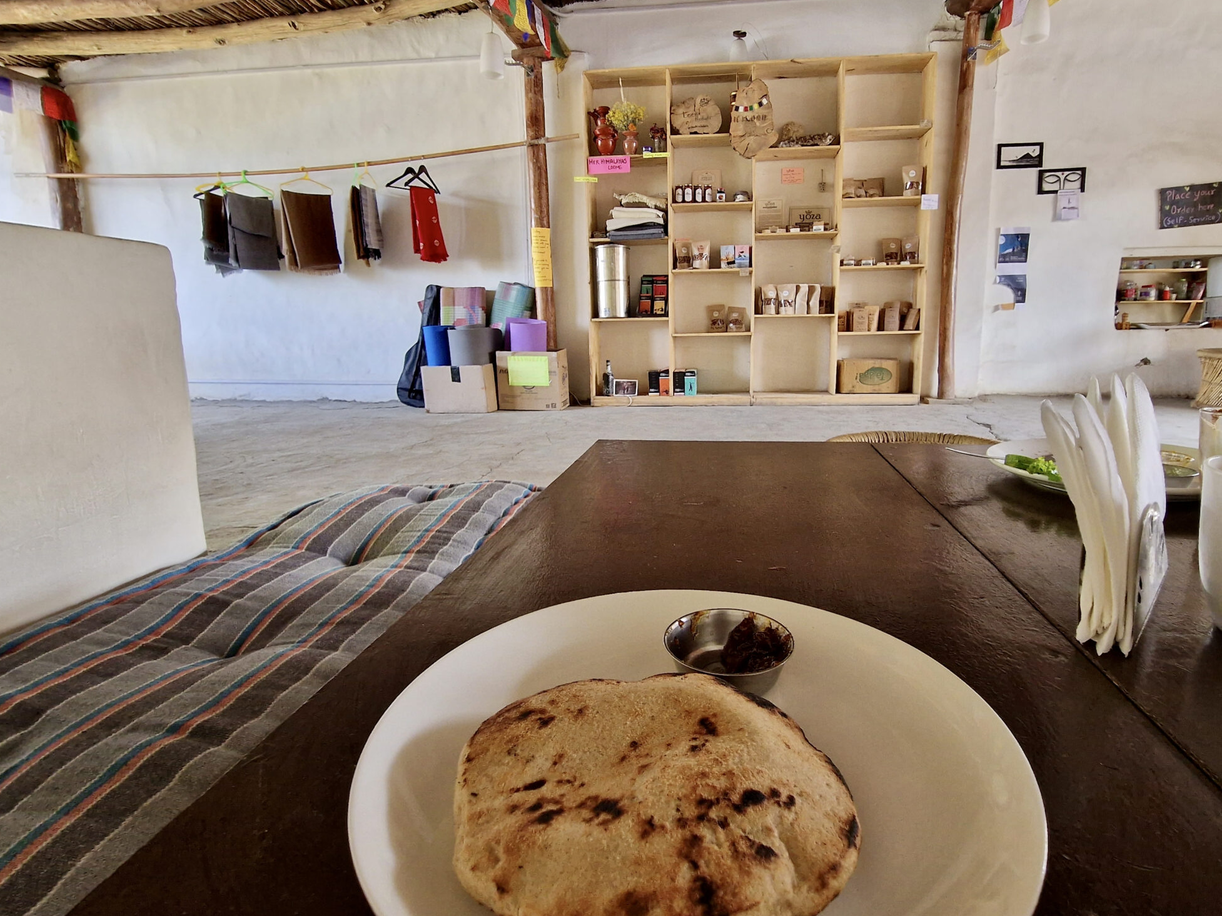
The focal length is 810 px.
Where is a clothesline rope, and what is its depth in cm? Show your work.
Pixel: (306, 171)
Opposite edges: (13, 176), (575, 137)
Size in the image = sqrt((575 - 13)^2 + (176 - 137)^2) = 563 px
Real size: about 258.8 cm
Depth = focal length * real size / size in the image = 810 * 258.8 / 563 = 372.3 cm
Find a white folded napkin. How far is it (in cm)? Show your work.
Pixel: (1113, 506)
Opposite edges: (1097, 381), (1126, 653)
Size in the image = sqrt((1126 - 1097)^2 + (653 - 381)^2) = 274 px
Real size: about 15.7 cm
Depth = focal length * real size / size in the image = 810 * 15.7 / 274 = 46.4 cm
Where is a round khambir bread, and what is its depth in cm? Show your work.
Pixel: (651, 824)
Opposite edges: (453, 805), (857, 843)
Size in the image = sqrt((857 - 453)^2 + (843 - 805)^2) = 406 px
Real size: about 15.1 cm
Depth = focal length * real size / size in the image = 810 * 15.1 / 406 = 30.1 cm
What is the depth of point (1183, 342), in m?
3.33
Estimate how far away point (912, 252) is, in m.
3.27
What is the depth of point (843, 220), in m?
3.30
